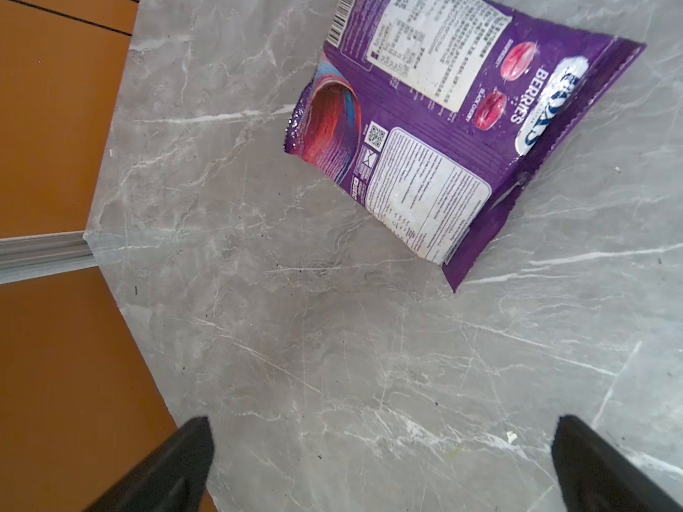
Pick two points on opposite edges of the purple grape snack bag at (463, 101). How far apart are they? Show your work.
Actual size ≈ 13.8 cm
Opposite edges: (338, 4), (542, 162)
Size in pixels = √((542 − 338)² + (162 − 4)²) = 258 px
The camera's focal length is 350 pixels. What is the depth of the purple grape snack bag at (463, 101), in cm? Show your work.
Distance = focal length × actual size / size in pixels = 350 × 13.8 / 258 = 18.7 cm
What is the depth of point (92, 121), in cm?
44.7
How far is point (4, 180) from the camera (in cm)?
43.1
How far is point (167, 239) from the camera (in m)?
0.40
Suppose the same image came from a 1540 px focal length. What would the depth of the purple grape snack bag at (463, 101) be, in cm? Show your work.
Distance = focal length × actual size / size in pixels = 1540 × 13.8 / 258 = 82.4 cm
